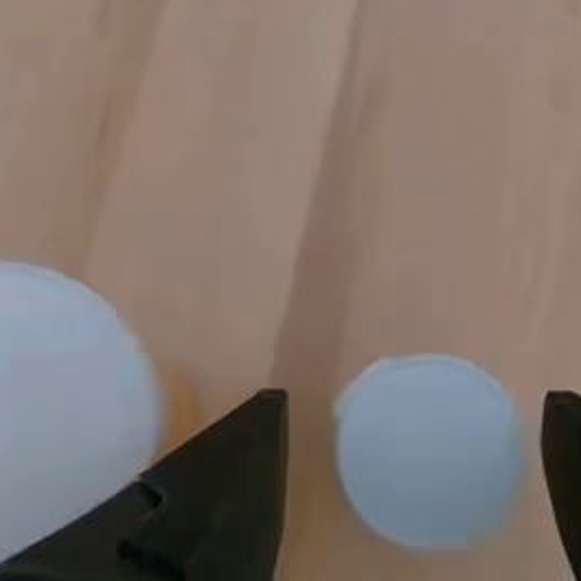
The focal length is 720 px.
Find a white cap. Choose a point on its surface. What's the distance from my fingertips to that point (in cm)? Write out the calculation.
Where the fingertips would meet: pixel (430, 419), depth ≈ 10.9 cm
White cap: pixel (428, 413), depth ≈ 9.6 cm
Ahead = object depth − fingertip depth = 9.6 − 10.9 = -1.3 cm
Right of the fingertips ≈ -0.1 cm
Down from the fingertips ≈ -0.3 cm
Distance = √(ahead² + right² + down²) = √((-1.3)² + (-0.1)² + (-0.3)²) = 1.3 cm
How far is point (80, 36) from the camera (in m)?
0.171
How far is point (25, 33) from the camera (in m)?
0.170
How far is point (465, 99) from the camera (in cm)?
17.4
